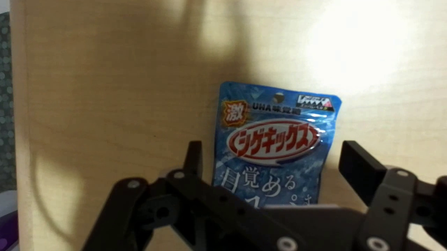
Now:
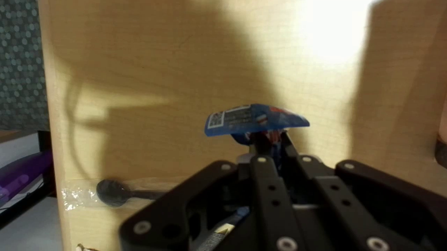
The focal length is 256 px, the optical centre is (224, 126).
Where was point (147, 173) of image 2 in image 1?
out of view
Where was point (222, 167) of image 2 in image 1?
on the gripper
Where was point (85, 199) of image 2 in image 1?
out of view
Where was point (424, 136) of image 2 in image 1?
out of view
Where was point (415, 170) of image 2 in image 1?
out of view
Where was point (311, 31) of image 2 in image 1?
[399, 83]
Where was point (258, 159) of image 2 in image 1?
on the gripper
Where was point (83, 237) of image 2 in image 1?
out of view
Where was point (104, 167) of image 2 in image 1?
out of view
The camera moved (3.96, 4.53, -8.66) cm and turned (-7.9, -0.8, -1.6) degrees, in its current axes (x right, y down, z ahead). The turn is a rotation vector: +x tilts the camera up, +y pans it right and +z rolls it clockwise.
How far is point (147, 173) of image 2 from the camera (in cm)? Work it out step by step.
Match in image 1: out of view, so can't triangulate
Estimated depth: about 31.8 cm
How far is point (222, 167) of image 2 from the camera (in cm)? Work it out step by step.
Match in image 1: it moves with the camera, so can't triangulate
Estimated depth: about 12.0 cm
